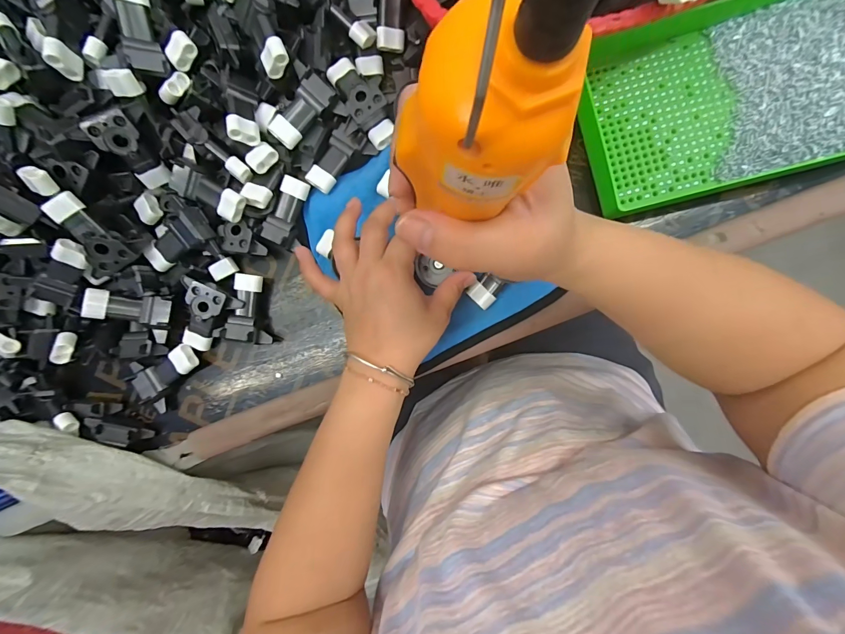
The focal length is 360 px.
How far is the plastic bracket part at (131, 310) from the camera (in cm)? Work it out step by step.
Edge pixels: (81, 302), (170, 313)
Actual span ≈ 8.0 cm
Span in the image = √((170 − 81)² + (313 − 302)²) = 90 px
Depth = focal length × actual span ÷ span in the image = 360 × 8.0 ÷ 90 = 32.0 cm
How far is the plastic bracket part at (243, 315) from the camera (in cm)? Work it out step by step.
Edge pixels: (245, 273), (245, 342)
Actual span ≈ 6.6 cm
Span in the image = 342 − 273 = 69 px
Depth = focal length × actual span ÷ span in the image = 360 × 6.6 ÷ 69 = 34.4 cm
